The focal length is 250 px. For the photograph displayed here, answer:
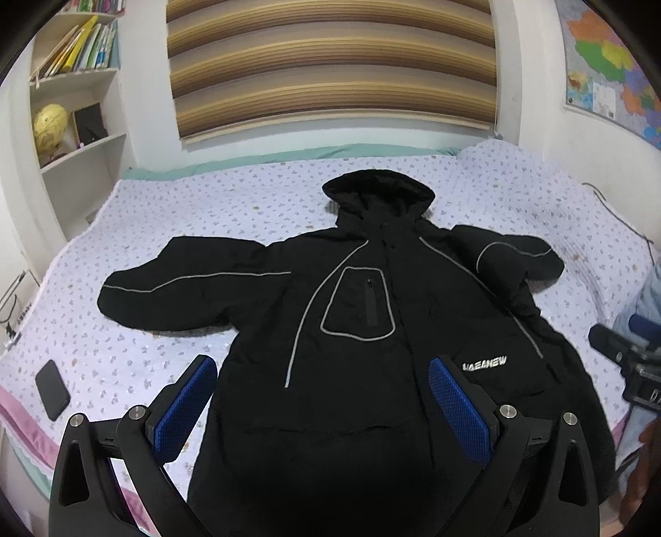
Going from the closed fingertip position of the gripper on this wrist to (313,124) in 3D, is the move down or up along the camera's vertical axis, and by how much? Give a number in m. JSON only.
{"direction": "up", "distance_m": 0.579}

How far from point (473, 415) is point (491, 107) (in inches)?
46.29

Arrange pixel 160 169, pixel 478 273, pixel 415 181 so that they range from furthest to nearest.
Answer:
pixel 160 169 > pixel 415 181 > pixel 478 273

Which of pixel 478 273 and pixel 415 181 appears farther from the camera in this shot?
pixel 415 181

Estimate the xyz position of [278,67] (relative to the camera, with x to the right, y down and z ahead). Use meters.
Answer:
(-0.155, -0.685, 0.589)

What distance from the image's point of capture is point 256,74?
23.39 inches

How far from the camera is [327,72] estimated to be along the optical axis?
62.3 centimetres

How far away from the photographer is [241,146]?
0.768m

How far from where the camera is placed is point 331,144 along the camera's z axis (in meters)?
0.816

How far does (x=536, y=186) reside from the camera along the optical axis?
1.725 feet

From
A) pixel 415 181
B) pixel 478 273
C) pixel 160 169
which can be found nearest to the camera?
pixel 478 273

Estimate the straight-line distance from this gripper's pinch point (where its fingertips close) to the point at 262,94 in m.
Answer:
0.852

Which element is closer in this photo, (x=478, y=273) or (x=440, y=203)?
(x=478, y=273)

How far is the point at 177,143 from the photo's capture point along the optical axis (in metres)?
0.703

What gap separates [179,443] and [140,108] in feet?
3.463

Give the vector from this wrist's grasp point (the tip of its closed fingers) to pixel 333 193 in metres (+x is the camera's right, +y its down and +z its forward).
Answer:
(0.015, -0.234, 0.423)

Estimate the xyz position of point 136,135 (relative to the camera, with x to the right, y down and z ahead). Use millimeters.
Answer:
(-715, -546, 633)

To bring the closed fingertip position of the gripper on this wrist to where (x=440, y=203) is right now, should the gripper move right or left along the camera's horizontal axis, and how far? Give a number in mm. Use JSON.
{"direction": "right", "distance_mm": 287}

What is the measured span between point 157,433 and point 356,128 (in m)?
0.954

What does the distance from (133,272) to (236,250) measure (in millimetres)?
232

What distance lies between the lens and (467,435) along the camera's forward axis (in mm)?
66

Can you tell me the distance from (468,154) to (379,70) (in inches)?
16.65

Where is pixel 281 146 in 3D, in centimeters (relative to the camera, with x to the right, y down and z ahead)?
(-16.0, -47.4, 79.7)

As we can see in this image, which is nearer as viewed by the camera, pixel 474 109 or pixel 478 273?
pixel 478 273

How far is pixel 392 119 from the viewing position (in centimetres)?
77.2

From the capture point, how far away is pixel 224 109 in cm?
65.6

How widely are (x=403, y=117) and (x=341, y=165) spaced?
330 millimetres
